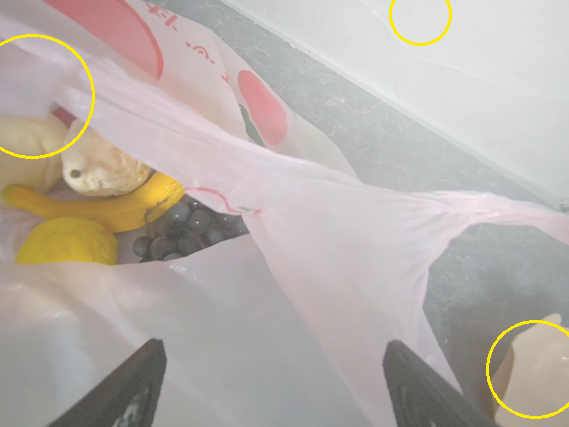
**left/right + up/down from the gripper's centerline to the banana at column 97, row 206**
148 mm to the left / 1 mm up

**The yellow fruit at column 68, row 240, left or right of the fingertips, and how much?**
153 mm to the left

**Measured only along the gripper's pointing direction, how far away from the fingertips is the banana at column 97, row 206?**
123 mm

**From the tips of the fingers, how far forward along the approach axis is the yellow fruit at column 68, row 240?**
91 mm

